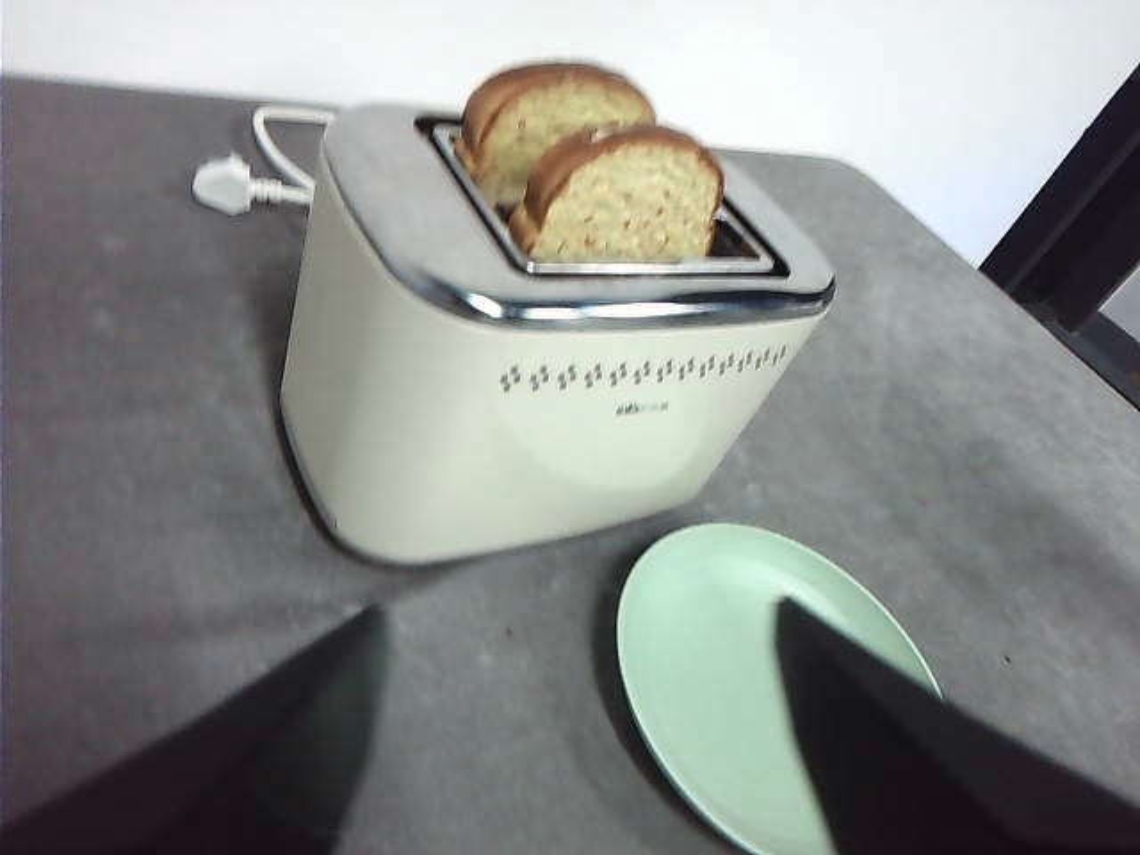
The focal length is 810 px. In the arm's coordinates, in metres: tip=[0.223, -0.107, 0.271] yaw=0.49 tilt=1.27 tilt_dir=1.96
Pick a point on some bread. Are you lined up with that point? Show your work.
Bread: at (622, 191)
Where the gripper would land if lowered vertically: below the picture
Error right in the picture ≈ 0.027 m
Error up in the picture ≈ 0.262 m
Picture right, in the arm's axes = (cos(yaw), sin(yaw)) = (cos(0.49), sin(0.49)) = (0.882, 0.471)
Picture up, in the arm's axes = (-sin(yaw), cos(yaw)) = (-0.471, 0.882)
Move = error right · picture right + error up · picture up = 0.027 · (0.882, 0.471) + 0.262 · (-0.471, 0.882) = (-0.100, 0.244) m
Target = tip + move = (0.223, -0.107) + (-0.100, 0.244) = (0.123, 0.137) m
Distance to move = √((-0.100)² + 0.244²) = 0.264 m
Lined up (within 0.02 m)? 0.264 ≥ 0.02, so no
